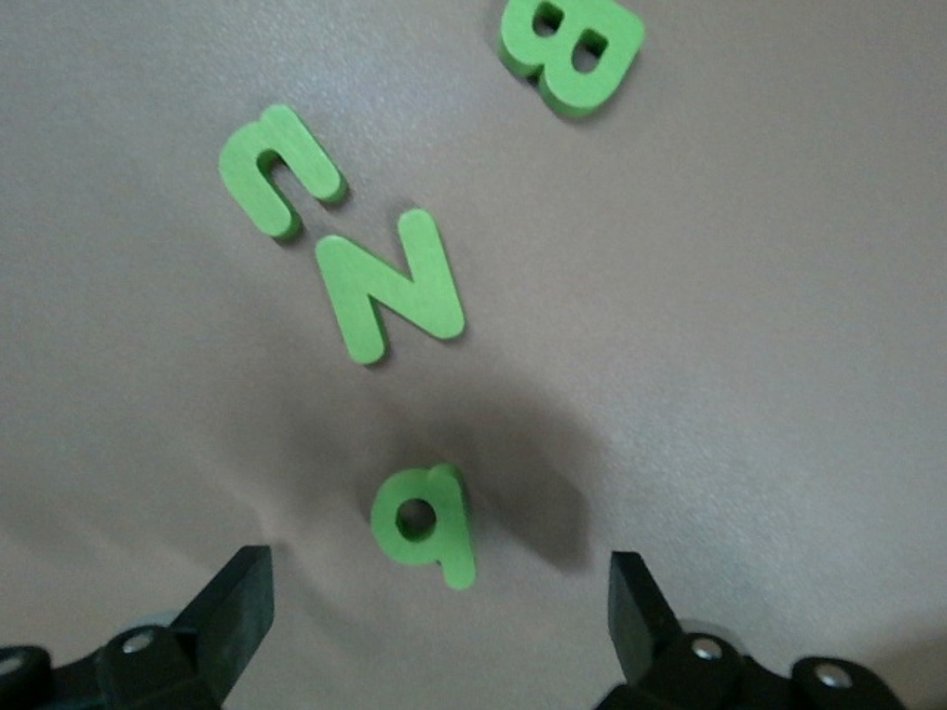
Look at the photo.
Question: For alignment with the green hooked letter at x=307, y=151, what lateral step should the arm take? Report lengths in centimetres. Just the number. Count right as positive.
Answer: -2.9

